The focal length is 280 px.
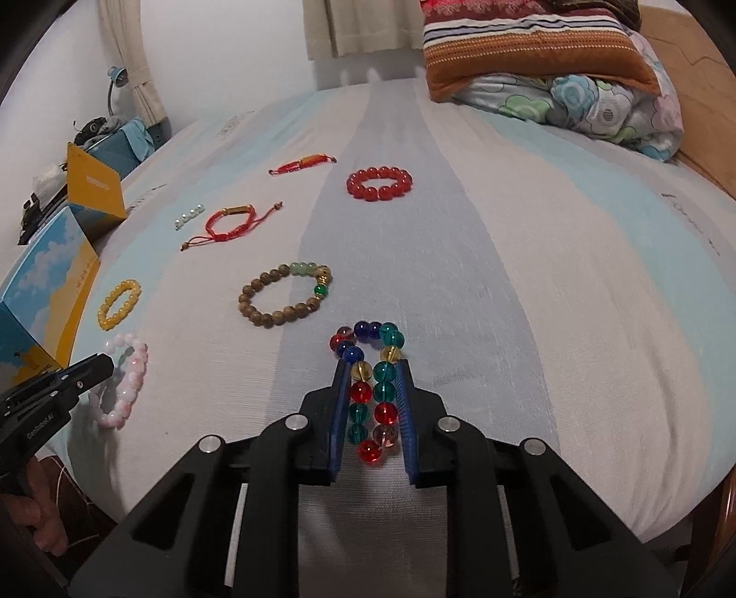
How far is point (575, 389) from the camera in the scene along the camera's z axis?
0.117m

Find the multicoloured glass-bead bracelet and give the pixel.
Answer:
(375,338)

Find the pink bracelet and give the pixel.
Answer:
(131, 373)

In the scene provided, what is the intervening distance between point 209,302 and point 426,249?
16.7 centimetres

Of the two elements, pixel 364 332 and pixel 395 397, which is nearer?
pixel 395 397

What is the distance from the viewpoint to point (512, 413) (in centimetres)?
11.7

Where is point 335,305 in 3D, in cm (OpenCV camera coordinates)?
(-2.5, 0.4, 17.3)

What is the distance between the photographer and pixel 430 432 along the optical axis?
0.074 m

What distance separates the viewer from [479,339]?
0.481 feet

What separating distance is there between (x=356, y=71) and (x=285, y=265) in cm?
114.0

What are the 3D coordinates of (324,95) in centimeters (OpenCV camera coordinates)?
(-18.7, -75.6, 84.0)

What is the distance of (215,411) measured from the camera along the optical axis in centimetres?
13.1

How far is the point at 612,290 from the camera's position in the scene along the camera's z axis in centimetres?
15.2

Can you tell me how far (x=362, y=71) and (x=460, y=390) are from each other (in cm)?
123.9

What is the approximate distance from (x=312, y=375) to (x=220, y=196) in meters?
0.320

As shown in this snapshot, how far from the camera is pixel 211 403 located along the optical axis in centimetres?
13.4

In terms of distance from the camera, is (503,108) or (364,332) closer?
(364,332)

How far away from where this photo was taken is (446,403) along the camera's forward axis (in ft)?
0.415

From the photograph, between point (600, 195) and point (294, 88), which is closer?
point (600, 195)
